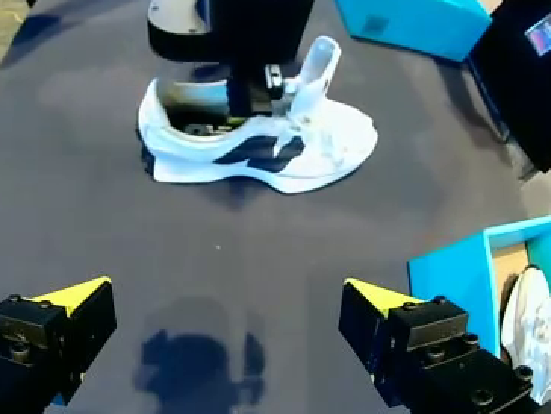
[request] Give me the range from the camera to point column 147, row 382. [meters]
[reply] 0.285 meters
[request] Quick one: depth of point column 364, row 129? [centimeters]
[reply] 37.9 centimeters
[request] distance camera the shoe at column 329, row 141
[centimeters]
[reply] 35.8 centimeters
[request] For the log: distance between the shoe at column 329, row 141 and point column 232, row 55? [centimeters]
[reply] 17.9 centimeters
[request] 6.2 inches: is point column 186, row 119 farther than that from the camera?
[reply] yes
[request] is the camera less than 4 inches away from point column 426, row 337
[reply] yes
